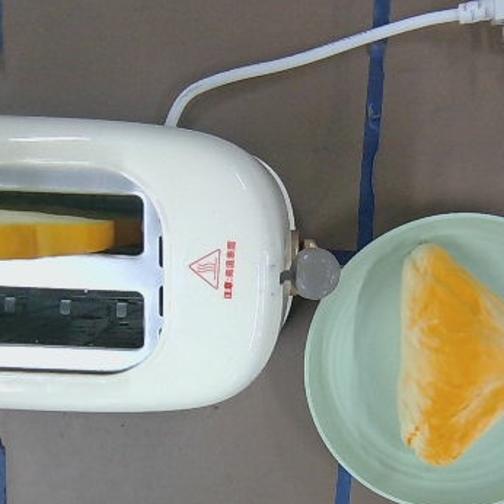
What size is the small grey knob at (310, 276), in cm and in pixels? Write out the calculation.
Actual size ≈ 2.5 cm
Edge pixels: (294, 293), (332, 255)
Size in pixels = √((332 - 294)² + (293 - 255)²) = 54 px
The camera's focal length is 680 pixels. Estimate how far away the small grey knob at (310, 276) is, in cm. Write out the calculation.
Depth = focal length · actual size / size in pixels = 680 · 2.5 / 54 = 31.5 cm
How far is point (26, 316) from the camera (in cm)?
33.6
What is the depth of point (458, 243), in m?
0.430
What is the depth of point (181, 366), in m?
0.300
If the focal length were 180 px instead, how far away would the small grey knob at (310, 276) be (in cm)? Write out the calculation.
Depth = focal length · actual size / size in pixels = 180 · 2.5 / 54 = 8.3 cm
